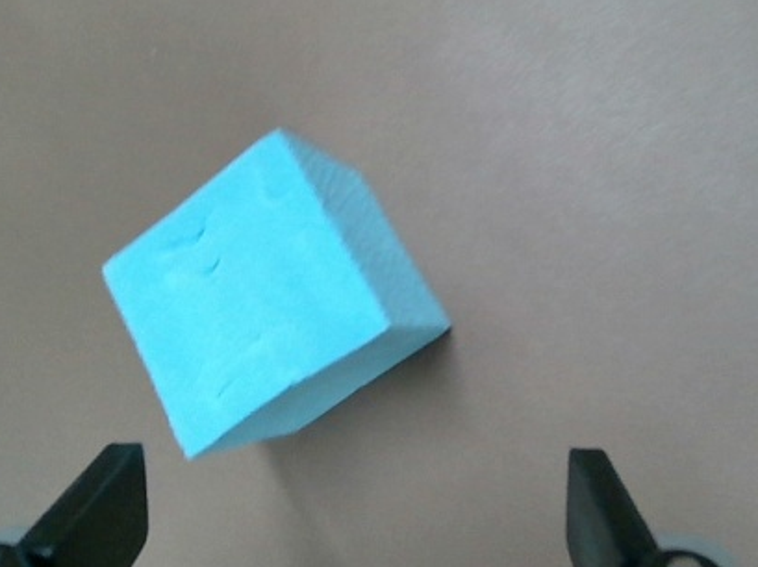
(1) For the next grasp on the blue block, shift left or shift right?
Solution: left
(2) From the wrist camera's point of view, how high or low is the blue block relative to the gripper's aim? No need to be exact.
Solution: up: 0.03 metres
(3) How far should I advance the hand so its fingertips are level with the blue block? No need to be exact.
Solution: ~0.02 metres
